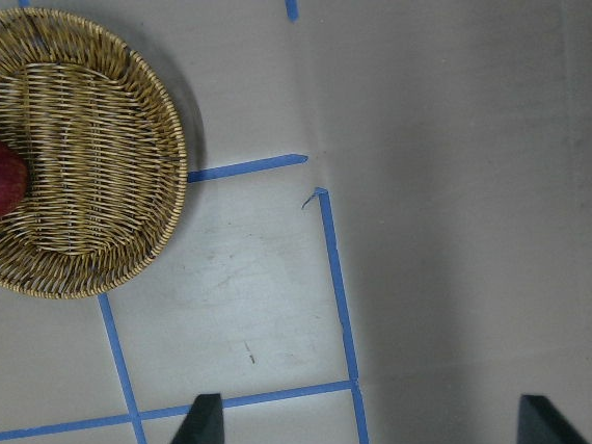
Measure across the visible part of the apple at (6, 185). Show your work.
Actual size ≈ 5.9 cm
Opposite edges: (6, 146), (6, 213)
Size in pixels = 213 − 146 = 67 px
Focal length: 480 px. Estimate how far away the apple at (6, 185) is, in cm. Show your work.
Depth = focal length × actual size / size in pixels = 480 × 5.9 / 67 = 42.3 cm
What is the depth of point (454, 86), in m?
0.44
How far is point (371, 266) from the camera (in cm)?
47.4
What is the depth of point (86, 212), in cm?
45.8
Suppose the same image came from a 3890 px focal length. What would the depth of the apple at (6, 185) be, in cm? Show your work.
Depth = focal length × actual size / size in pixels = 3890 × 5.9 / 67 = 342.6 cm
